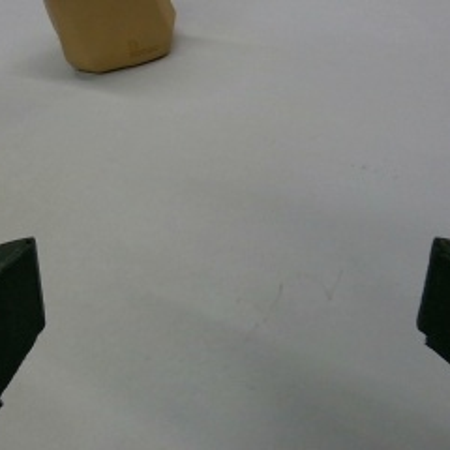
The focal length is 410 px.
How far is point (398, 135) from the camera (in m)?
0.205
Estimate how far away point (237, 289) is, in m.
0.159
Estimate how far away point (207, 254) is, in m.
0.171
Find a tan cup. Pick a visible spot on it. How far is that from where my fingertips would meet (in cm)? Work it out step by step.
Where the fingertips would meet: at (224, 248), depth ≈ 11.2 cm
Tan cup: at (115, 36), depth ≈ 25.2 cm
Ahead = object depth - fingertip depth = 25.2 - 11.2 = 14.0 cm
Right of the fingertips ≈ -5.7 cm
Down from the fingertips ≈ -12.3 cm
Total distance = √(ahead² + right² + down²) = √(14.0² + (-5.7)² + (-12.3)²) = 19.5 cm
